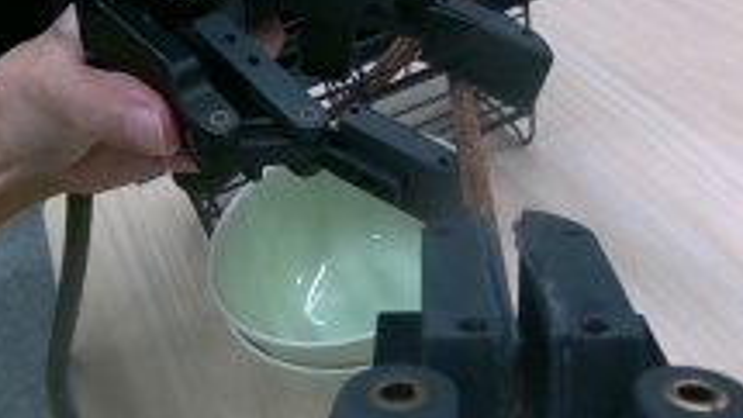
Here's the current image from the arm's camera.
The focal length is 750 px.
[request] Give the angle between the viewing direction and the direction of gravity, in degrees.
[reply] 49
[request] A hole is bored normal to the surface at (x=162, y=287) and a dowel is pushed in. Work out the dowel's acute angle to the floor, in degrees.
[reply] 90
